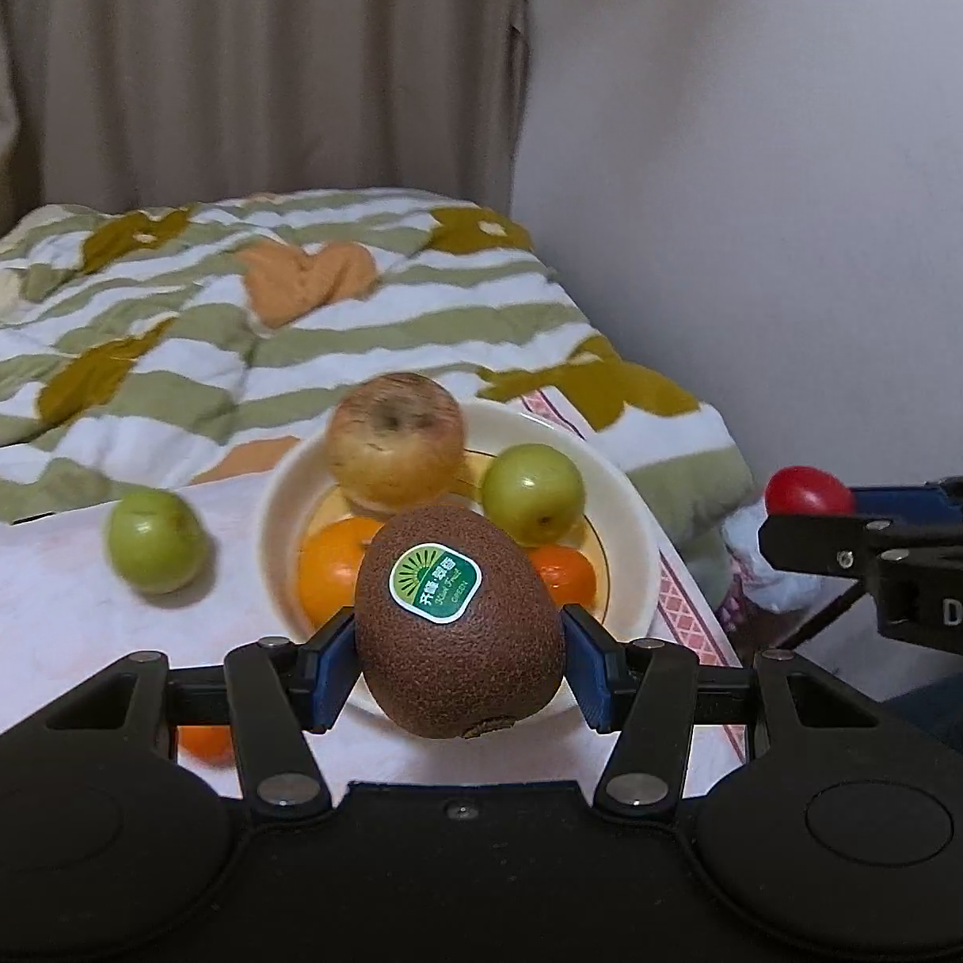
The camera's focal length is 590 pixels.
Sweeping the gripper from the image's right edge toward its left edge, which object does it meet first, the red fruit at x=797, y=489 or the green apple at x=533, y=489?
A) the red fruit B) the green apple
A)
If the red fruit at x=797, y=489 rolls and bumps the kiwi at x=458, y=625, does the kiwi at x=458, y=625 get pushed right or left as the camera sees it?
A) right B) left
B)
